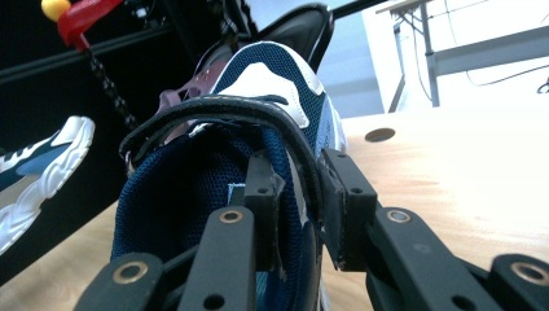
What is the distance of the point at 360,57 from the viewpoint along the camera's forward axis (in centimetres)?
165.6

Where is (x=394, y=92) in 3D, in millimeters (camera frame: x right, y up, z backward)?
(870, 454, -2010)

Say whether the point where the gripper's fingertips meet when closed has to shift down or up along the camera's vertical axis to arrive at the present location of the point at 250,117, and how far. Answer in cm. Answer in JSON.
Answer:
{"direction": "up", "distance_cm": 2.1}

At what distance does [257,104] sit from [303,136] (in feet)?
0.062

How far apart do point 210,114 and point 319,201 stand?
0.160 ft

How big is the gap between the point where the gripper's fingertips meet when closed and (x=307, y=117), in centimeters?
4.3

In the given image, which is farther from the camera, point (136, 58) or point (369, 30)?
point (369, 30)

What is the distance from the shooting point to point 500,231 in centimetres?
24.6

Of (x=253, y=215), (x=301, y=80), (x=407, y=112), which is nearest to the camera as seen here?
(x=253, y=215)

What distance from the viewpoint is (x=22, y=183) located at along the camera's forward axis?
364 millimetres

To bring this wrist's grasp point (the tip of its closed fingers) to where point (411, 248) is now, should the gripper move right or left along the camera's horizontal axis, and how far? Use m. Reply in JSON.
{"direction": "right", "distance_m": 0.021}

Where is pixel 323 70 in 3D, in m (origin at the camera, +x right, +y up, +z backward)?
(0.320, 0.546, -1.798)

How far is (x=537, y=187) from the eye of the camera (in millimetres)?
271

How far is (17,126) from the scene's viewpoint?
986 millimetres

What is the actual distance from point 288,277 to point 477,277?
53mm

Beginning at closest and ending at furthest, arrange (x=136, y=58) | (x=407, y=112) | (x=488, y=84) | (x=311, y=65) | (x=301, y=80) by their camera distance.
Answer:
(x=301, y=80) < (x=311, y=65) < (x=407, y=112) < (x=136, y=58) < (x=488, y=84)

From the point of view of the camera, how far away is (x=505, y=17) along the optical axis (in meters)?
1.593

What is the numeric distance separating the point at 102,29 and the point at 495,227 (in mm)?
1529

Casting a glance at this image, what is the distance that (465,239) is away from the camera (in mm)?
252

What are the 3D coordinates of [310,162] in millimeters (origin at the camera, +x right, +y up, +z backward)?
(12, -2, -95)

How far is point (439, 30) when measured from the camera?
59.01 inches

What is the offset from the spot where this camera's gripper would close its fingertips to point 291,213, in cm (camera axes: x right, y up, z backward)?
(-0.3, -1.1, 1.7)

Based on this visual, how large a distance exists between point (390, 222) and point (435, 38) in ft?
5.878

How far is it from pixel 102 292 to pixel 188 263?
0.019m

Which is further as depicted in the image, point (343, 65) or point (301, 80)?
point (343, 65)

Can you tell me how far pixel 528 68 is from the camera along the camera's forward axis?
174.7 cm

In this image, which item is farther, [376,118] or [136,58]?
[136,58]
